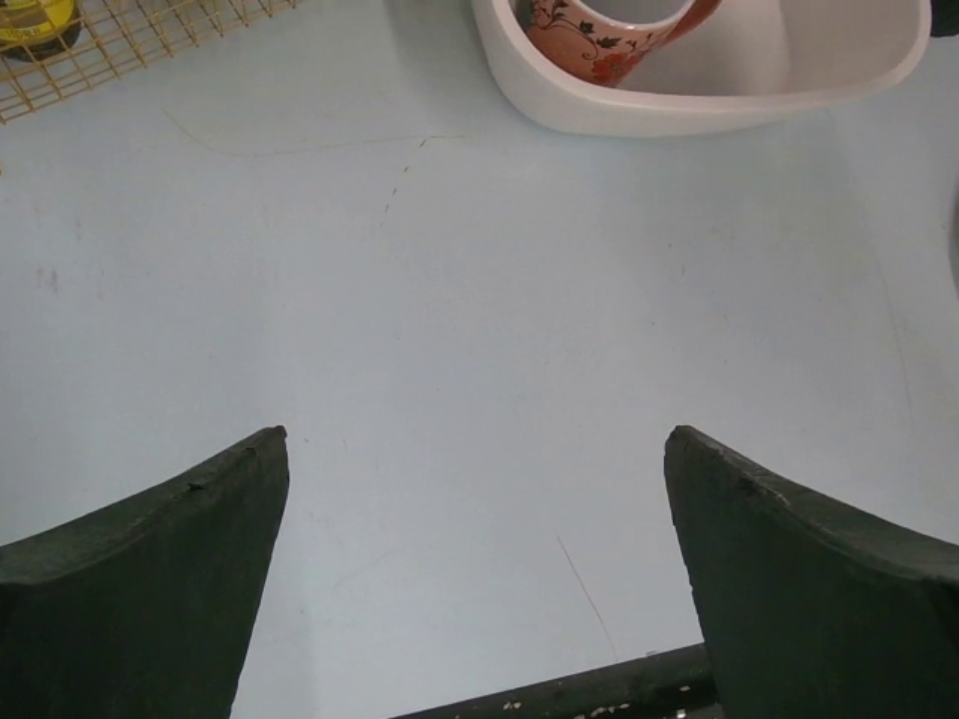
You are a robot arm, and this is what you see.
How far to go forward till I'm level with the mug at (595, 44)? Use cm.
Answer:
22.9
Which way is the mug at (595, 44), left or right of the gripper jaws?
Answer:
right
